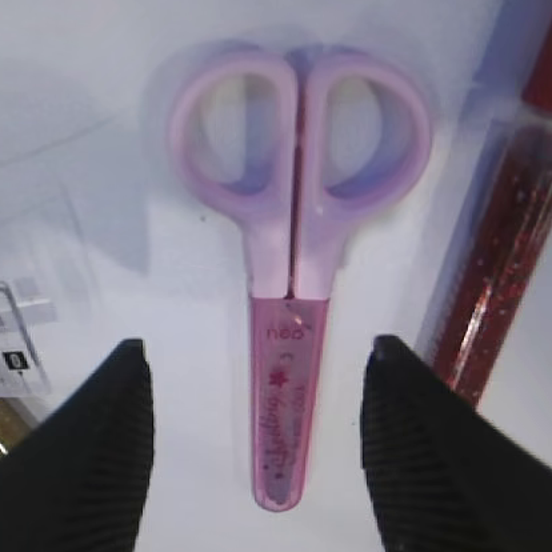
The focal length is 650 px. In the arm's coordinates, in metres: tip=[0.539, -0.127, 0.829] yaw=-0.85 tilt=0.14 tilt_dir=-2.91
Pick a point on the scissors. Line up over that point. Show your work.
Scissors: pixel (299, 218)
Where the gripper would land: (260, 269)
Error right in the picture ≈ 0.008 m
Error up in the picture ≈ 0.013 m
Picture right, in the arm's axes = (cos(yaw), sin(yaw)) = (cos(-0.85), sin(-0.85)) = (0.660, -0.751)
Picture up, in the arm's axes = (-sin(yaw), cos(yaw)) = (0.751, 0.660)
Move = error right × picture right + error up × picture up = 0.008 × (0.660, -0.751) + 0.013 × (0.751, 0.660) = (0.015, 0.003) m
Goal = tip + move = (0.539, -0.127) + (0.015, 0.003) = (0.554, -0.124) m
Length of the move = √(0.015² + 0.003²) = 0.015 m
Lined up to begin with (within 0.02 m)? 0.015 < 0.02, so yes
